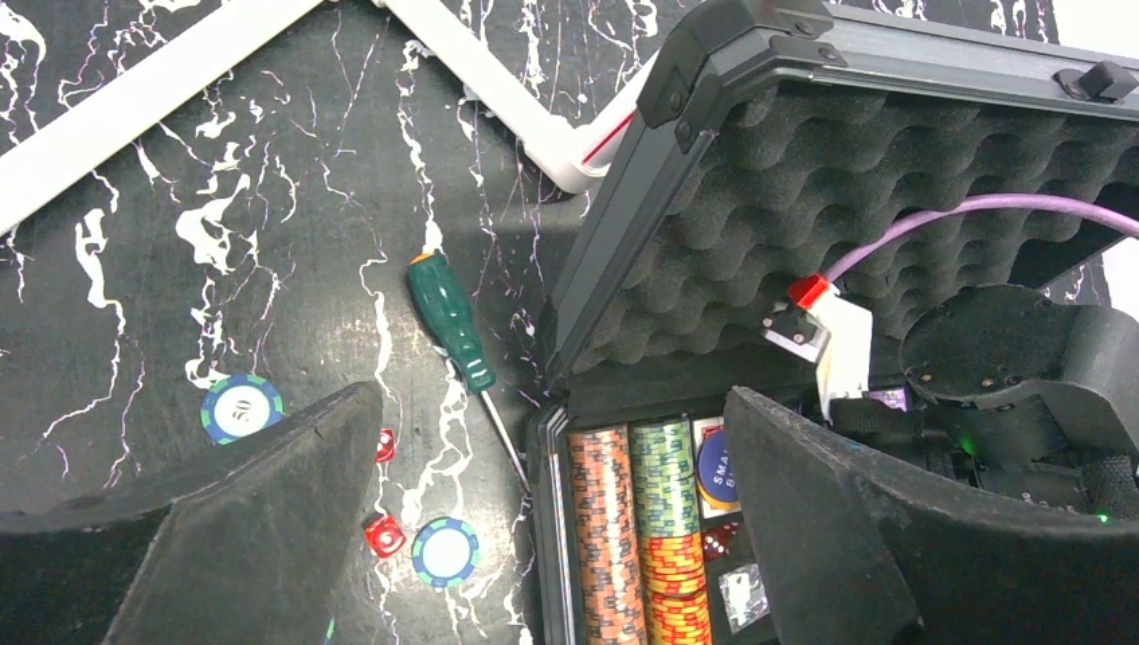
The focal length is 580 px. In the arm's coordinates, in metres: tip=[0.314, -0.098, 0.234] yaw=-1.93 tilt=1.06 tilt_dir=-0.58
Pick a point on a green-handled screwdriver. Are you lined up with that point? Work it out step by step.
Green-handled screwdriver: at (437, 289)
Where the gripper would land if it went straight down: (419, 405)
Error right in the image ≈ 0.003 m
Error up in the image ≈ 0.068 m
Image right, in the arm's axes = (cos(yaw), sin(yaw)) = (cos(-1.93), sin(-1.93)) = (-0.352, -0.936)
Image up, in the arm's axes = (-sin(yaw), cos(yaw)) = (0.936, -0.352)
Move = error right * image right + error up * image up = 0.003 * (-0.352, -0.936) + 0.068 * (0.936, -0.352) = (0.063, -0.027) m
New position = tip + move = (0.314, -0.098) + (0.063, -0.027) = (0.377, -0.125) m
Distance to move = sqrt(0.063^2 + (-0.027)^2) = 0.069 m
Lined up (within 0.02 m)? 0.069 >= 0.02, so no
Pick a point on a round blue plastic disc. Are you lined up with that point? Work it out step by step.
Round blue plastic disc: at (243, 406)
Where the gripper would land if it went straight down: (419, 405)
Error right in the image ≈ -0.096 m
Error up in the image ≈ -0.002 m
Image right, in the arm's axes = (cos(yaw), sin(yaw)) = (cos(-1.93), sin(-1.93)) = (-0.352, -0.936)
Image up, in the arm's axes = (-sin(yaw), cos(yaw)) = (0.936, -0.352)
Move = error right * image right + error up * image up = -0.096 * (-0.352, -0.936) + (-0.002) * (0.936, -0.352) = (0.032, 0.091) m
New position = tip + move = (0.314, -0.098) + (0.032, 0.091) = (0.346, -0.007) m
Distance to move = sqrt(0.032^2 + 0.091^2) = 0.096 m
Lined up (within 0.02 m)? 0.096 >= 0.02, so no
